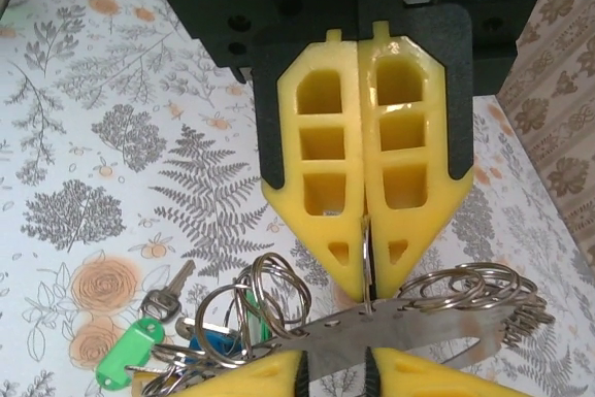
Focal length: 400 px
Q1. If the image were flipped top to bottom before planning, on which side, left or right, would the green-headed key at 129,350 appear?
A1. Left.

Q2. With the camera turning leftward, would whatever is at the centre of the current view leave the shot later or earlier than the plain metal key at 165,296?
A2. Earlier.

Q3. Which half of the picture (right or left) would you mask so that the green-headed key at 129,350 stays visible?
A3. Right.

